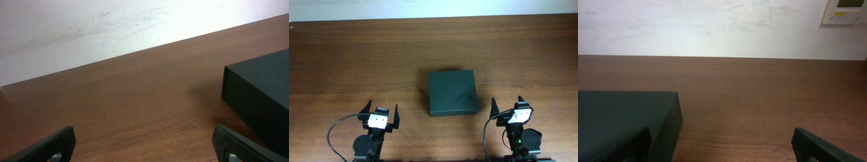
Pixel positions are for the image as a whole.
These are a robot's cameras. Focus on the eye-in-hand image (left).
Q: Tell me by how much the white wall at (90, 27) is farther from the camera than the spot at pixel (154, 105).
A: About 8.0in
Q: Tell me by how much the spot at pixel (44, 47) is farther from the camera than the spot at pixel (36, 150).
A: About 19.6in
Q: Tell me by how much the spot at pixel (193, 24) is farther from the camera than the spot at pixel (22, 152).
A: About 21.4in
